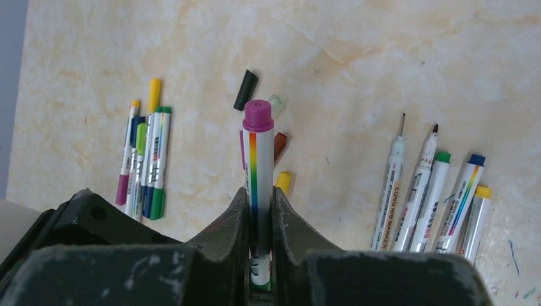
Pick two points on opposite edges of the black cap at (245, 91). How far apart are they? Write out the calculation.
True size ≈ 4.0 cm
Endpoints: (239, 110), (252, 73)
Size in the image = √((252 − 239)² + (110 − 73)²) = 39 px
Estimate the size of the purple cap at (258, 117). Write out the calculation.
True size ≈ 1.0 cm
Endpoints: (258, 100), (258, 132)
Size in the image = 132 − 100 = 32 px
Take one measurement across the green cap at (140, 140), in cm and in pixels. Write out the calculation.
True size ≈ 4.0 cm
Endpoints: (139, 154), (142, 123)
Size in the image = √((142 − 139)² + (154 − 123)²) = 31 px
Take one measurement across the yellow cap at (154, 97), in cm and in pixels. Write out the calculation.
True size ≈ 4.1 cm
Endpoints: (153, 112), (156, 78)
Size in the image = √((156 − 153)² + (112 − 78)²) = 34 px
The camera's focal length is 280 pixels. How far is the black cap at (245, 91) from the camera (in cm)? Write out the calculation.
Depth = focal length × true size / size in the image = 280 × 4.0 / 39 = 28.7 cm
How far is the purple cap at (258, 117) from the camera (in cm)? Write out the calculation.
Depth = focal length × true size / size in the image = 280 × 1.0 / 32 = 8.8 cm
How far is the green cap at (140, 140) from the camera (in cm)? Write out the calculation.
Depth = focal length × true size / size in the image = 280 × 4.0 / 31 = 36.1 cm
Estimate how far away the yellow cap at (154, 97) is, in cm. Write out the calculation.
Depth = focal length × true size / size in the image = 280 × 4.1 / 34 = 33.8 cm
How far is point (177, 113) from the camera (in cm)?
33.3
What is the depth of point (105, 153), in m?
0.39
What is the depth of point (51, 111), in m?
0.45
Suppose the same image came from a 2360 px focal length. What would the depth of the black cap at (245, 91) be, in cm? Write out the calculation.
Depth = focal length × true size / size in the image = 2360 × 4.0 / 39 = 242.1 cm
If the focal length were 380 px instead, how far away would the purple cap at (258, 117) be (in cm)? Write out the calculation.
Depth = focal length × true size / size in the image = 380 × 1.0 / 32 = 11.9 cm
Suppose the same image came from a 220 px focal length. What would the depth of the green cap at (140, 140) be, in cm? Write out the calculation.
Depth = focal length × true size / size in the image = 220 × 4.0 / 31 = 28.4 cm
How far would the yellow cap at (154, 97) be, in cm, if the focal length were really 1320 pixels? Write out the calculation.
Depth = focal length × true size / size in the image = 1320 × 4.1 / 34 = 159.2 cm
